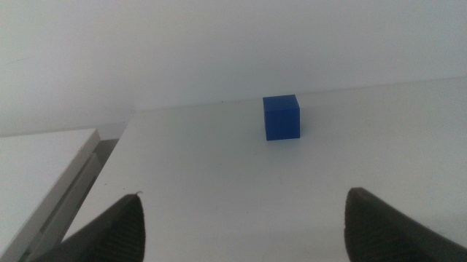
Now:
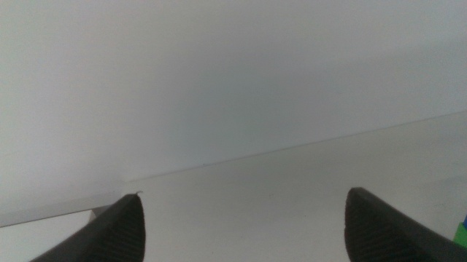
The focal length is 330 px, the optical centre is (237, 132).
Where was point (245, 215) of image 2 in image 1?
[259, 141]
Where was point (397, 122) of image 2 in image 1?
[443, 78]
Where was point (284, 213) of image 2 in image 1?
[305, 142]
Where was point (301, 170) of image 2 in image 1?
[329, 110]
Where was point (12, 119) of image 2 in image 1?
[29, 17]
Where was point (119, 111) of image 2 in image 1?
[138, 22]
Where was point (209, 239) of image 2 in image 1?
[215, 157]
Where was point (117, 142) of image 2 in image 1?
[131, 61]
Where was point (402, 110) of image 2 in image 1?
[450, 64]
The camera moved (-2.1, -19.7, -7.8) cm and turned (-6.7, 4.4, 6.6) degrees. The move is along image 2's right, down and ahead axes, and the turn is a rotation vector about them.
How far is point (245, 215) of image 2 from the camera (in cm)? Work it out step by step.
Match in image 1: (259, 141)
Lens distortion: small
With the camera's turn undone = (259, 141) rotated by (6.7, -4.4, -6.6) degrees = (232, 101)
Shift in y = 101 - 215 = -114 px
Pixels from centre = 101 - 132 = -31 px
Depth = (focal length * move down - pixels from centre * move ahead) / shift = (330 * (-19.7) - (-31) * (-7.8)) / (-114) = (-6501 - 241.8) / (-114) = -6742.8 / (-114) = 59.1 cm
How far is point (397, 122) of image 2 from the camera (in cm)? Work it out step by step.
Match in image 1: (443, 78)
Lens distortion: small
With the camera's turn undone = (443, 78) rotated by (6.7, -4.4, -6.6) degrees = (405, 19)
Shift in y = 19 - 122 = -103 px
Pixels from centre = 19 - 132 = -113 px
Depth = (focal length * move down - pixels from centre * move ahead) / shift = (330 * (-19.7) - (-113) * (-7.8)) / (-103) = (-6501 - 881.4) / (-103) = -7382.4 / (-103) = 71.7 cm
